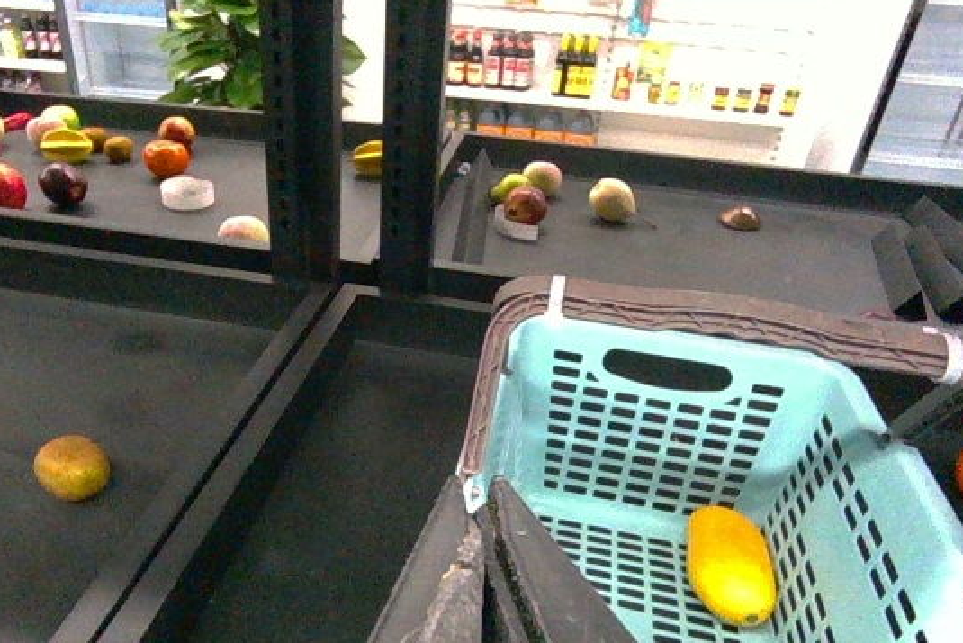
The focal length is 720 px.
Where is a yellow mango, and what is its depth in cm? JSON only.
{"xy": [728, 555], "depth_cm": 57.7}
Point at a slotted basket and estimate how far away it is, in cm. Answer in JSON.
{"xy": [627, 416], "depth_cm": 63.9}
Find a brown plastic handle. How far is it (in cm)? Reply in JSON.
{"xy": [879, 344], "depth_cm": 39.1}
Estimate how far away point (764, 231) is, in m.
1.381
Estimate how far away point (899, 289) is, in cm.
115.1
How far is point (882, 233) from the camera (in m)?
1.364
